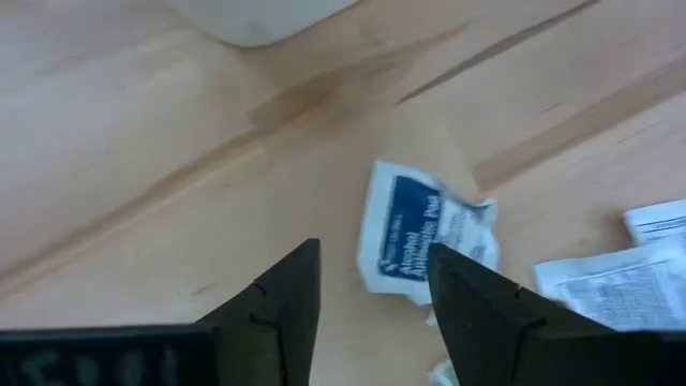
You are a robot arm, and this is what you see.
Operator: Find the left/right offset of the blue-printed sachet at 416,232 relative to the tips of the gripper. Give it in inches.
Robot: 0.6 inches right.
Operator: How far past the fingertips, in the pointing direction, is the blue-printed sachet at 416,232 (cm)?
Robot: 1.8 centimeters along the approach axis.
